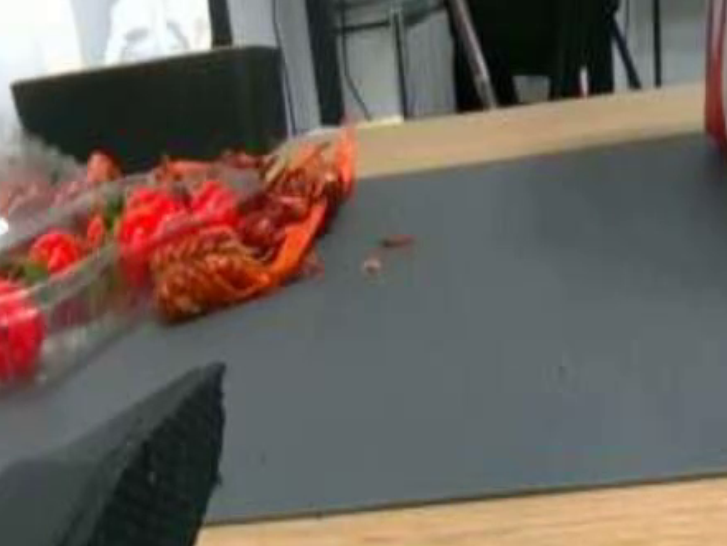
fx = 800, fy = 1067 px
Question: From where this photo was taken, how far away is the spot at pixel [160, 216]?
Options: 54 mm | 220 mm | 443 mm | 109 mm
Answer: 443 mm

Question: Is the gap between the camera and the spot at pixel [421, 47] smaller than 1200 mm?
Options: Yes | No
Answer: No

Question: distance from camera to the spot at pixel [249, 0]?
Options: 581 mm | 2312 mm | 1159 mm | 292 mm
Answer: 1159 mm

Question: I'd like the distance from the camera to the spot at pixel [511, 289].
Options: 653 mm | 332 mm
Answer: 332 mm

Question: What's the depth of the spot at pixel [51, 86] in this frame?
Options: 1658 mm | 794 mm | 380 mm | 3465 mm
Answer: 794 mm

Question: Which one's further back, the spot at pixel [482, 249] or the spot at pixel [666, 35]?
Options: the spot at pixel [666, 35] | the spot at pixel [482, 249]
Answer: the spot at pixel [666, 35]

Question: How far are the spot at pixel [249, 0] and the spot at pixel [421, 47] from each other?
Options: 378 mm | 2101 mm | 670 mm | 1187 mm
Answer: 1187 mm

